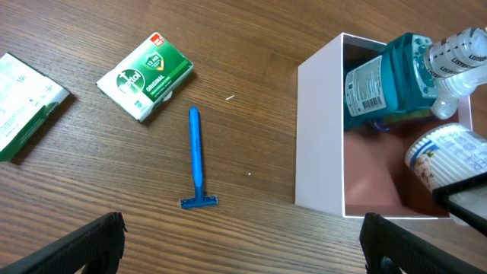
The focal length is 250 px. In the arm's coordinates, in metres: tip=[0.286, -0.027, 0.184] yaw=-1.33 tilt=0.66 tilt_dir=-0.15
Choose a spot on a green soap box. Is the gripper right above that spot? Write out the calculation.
Green soap box: at (139, 84)
Spot straight below the gripper: (193, 191)
Error right in the image ~ -0.061 m
Error up in the image ~ 0.111 m
Image right, in the arm's axes = (cos(yaw), sin(yaw)) = (cos(-1.33), sin(-1.33)) = (0.238, -0.971)
Image up, in the arm's axes = (-sin(yaw), cos(yaw)) = (0.971, 0.238)
Move = error right * image right + error up * image up = -0.061 * (0.238, -0.971) + 0.111 * (0.971, 0.238) = (0.093, 0.086) m
New position = tip + move = (0.286, -0.027) + (0.093, 0.086) = (0.379, 0.059) m
Distance to move = sqrt(0.093**2 + 0.086**2) = 0.127 m
Lined up (within 0.02 m)? 0.127 >= 0.02, so no
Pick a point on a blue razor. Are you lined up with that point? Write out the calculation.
Blue razor: at (202, 201)
Spot straight below the gripper: (193, 191)
Error right in the image ~ 0.010 m
Error up in the image ~ -0.011 m
Image right, in the arm's axes = (cos(yaw), sin(yaw)) = (cos(-1.33), sin(-1.33)) = (0.238, -0.971)
Image up, in the arm's axes = (-sin(yaw), cos(yaw)) = (0.971, 0.238)
Move = error right * image right + error up * image up = 0.010 * (0.238, -0.971) + (-0.011) * (0.971, 0.238) = (-0.008, -0.012) m
New position = tip + move = (0.286, -0.027) + (-0.008, -0.012) = (0.278, -0.039) m
Distance to move = sqrt((-0.008)**2 + (-0.012)**2) = 0.014 m
Lined up (within 0.02 m)? 0.014 < 0.02, so yes
